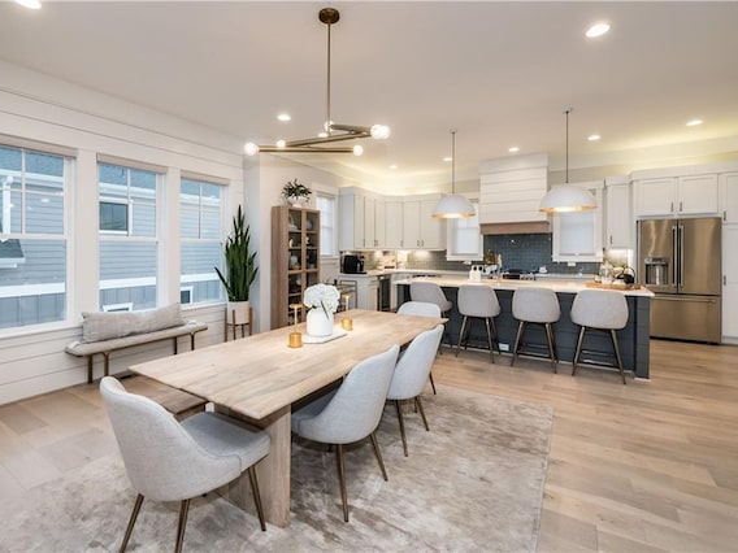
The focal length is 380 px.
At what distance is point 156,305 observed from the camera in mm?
4360

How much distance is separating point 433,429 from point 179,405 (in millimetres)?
1761

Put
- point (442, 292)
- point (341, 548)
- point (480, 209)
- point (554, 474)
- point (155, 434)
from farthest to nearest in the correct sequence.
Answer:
point (480, 209), point (442, 292), point (554, 474), point (341, 548), point (155, 434)

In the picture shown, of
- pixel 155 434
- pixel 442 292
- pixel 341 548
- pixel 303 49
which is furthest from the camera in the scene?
pixel 442 292

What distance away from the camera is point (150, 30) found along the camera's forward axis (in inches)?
105

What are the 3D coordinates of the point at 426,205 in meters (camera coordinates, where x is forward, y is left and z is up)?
(7.52, -1.11, 1.38)

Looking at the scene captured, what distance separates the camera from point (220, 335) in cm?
503

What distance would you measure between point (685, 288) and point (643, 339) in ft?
7.14

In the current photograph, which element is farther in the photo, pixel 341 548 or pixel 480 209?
pixel 480 209

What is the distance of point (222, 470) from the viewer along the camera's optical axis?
1533mm

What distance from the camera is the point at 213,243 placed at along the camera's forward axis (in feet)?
16.4

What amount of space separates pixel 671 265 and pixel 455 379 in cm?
384

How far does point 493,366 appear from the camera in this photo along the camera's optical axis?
440cm

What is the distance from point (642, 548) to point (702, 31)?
3341mm

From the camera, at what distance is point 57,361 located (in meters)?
3.44

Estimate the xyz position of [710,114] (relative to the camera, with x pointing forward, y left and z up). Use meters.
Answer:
(4.60, -3.94, 1.87)

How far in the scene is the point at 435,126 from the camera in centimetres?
477

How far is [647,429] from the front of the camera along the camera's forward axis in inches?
115

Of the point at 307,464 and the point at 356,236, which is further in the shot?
the point at 356,236

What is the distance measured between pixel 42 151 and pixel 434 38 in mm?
3508

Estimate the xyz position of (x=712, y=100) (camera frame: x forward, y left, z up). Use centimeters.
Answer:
(416, -358, 184)

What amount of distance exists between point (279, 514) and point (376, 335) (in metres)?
1.26

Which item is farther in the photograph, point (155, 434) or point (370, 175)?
point (370, 175)
